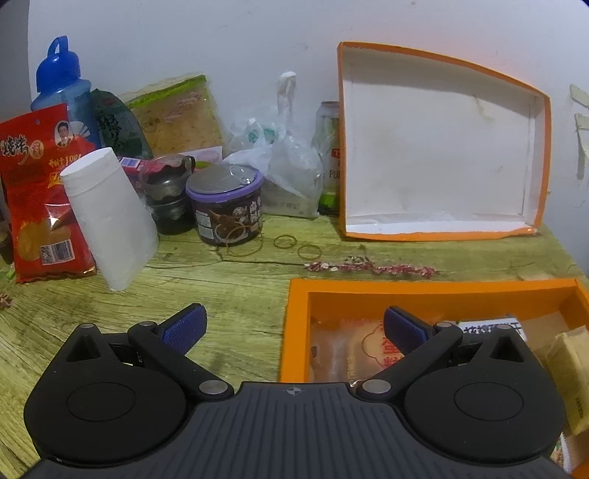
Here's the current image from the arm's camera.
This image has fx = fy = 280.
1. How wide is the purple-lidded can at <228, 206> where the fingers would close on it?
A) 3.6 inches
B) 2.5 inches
A) 3.6 inches
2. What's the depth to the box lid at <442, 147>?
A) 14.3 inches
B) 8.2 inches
A) 14.3 inches
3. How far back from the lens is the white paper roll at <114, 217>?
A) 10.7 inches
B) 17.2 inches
A) 10.7 inches
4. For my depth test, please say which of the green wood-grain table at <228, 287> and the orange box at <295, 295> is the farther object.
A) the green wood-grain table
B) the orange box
A) the green wood-grain table
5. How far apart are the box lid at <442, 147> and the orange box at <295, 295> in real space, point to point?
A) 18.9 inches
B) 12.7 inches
B) 12.7 inches
